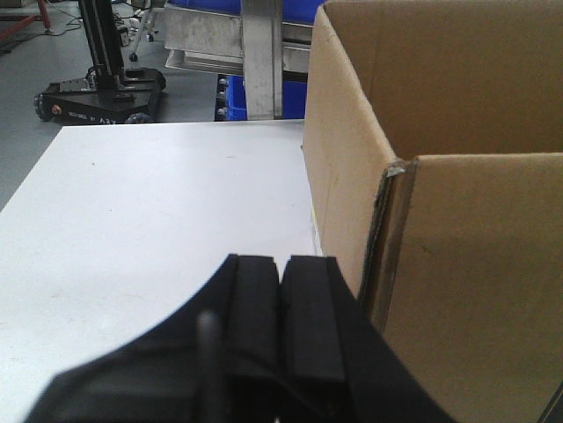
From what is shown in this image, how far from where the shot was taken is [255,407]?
0.07m

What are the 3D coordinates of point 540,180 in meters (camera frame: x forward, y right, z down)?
(0.161, 0.100, -0.004)

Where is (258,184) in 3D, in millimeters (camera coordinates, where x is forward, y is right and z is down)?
(602, -17, -10)

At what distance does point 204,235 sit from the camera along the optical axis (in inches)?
20.61

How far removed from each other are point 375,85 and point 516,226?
0.27m

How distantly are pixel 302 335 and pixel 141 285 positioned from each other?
0.41m

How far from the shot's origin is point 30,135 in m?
1.88

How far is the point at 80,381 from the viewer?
0.199ft

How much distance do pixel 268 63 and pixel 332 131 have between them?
445 mm

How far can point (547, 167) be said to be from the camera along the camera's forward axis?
0.518ft

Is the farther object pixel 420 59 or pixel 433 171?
pixel 420 59

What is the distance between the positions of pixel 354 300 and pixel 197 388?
0.04m

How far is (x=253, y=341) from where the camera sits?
0.08 m

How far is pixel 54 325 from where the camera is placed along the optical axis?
0.42 meters

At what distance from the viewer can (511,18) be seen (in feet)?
1.29

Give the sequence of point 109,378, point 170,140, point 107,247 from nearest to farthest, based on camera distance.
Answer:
point 109,378
point 107,247
point 170,140

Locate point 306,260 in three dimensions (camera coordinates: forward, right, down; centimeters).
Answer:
(10.9, 0.9, 1.7)

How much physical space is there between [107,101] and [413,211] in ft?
6.33

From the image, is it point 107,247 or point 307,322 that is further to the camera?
point 107,247

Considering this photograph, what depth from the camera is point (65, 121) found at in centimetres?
199.9

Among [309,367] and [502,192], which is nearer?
[309,367]

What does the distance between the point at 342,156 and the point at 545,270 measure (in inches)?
4.41

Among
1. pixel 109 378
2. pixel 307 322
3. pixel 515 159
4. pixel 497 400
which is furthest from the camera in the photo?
pixel 497 400
